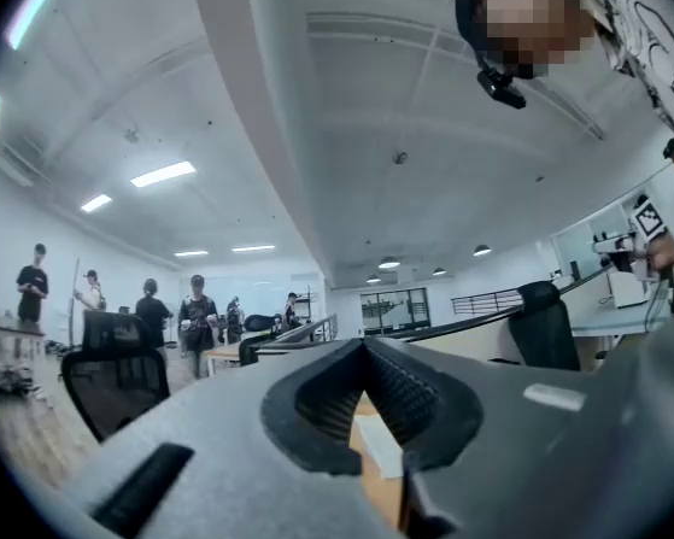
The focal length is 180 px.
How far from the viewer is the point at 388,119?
6.624 ft

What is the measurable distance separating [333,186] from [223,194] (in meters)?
2.403

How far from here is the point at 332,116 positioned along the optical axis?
6.492ft

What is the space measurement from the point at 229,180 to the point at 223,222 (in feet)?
5.774

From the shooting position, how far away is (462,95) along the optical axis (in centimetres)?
145.5

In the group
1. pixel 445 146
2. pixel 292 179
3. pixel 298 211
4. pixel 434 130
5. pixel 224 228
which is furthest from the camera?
pixel 224 228

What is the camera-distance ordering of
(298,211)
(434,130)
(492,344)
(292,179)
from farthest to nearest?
1. (434,130)
2. (298,211)
3. (292,179)
4. (492,344)

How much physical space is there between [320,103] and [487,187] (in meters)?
4.112

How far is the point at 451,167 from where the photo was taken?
2799mm

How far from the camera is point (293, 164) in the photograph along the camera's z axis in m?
1.169

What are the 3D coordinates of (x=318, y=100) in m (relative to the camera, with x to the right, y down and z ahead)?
(-0.289, -2.104, 1.742)

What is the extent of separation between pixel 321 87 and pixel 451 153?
8.110 feet

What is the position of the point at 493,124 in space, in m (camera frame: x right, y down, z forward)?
(2.482, -2.304, 1.736)

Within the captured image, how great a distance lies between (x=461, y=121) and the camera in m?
1.846

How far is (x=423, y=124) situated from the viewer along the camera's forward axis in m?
2.028

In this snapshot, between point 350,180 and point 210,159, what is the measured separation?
2.590 m

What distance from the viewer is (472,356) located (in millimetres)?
778

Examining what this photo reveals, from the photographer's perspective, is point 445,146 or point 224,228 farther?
point 224,228

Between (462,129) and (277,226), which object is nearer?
(462,129)

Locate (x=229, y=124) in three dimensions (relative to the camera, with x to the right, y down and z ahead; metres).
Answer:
(-1.606, -2.007, 1.971)

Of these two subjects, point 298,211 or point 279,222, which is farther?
point 279,222

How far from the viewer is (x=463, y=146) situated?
2298 millimetres

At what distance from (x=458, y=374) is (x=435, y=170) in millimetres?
3973
